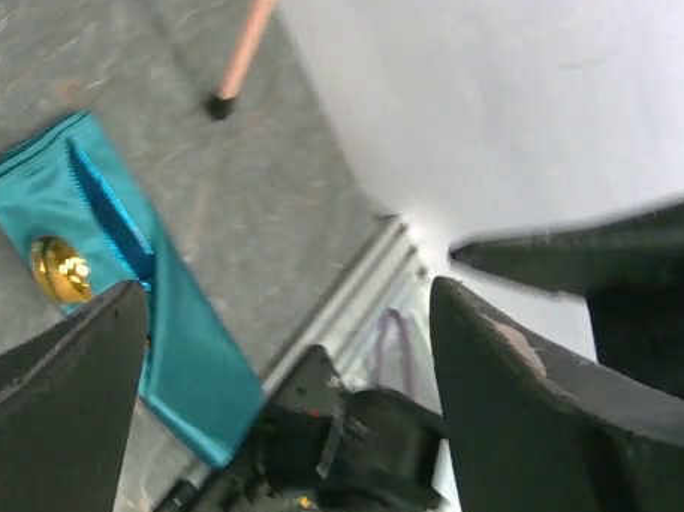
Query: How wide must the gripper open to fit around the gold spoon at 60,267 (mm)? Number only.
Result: 33
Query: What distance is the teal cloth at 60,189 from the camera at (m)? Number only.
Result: 0.40
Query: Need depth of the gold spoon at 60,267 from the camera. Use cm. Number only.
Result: 39
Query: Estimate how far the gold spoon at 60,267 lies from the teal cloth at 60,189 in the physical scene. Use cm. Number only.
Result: 5
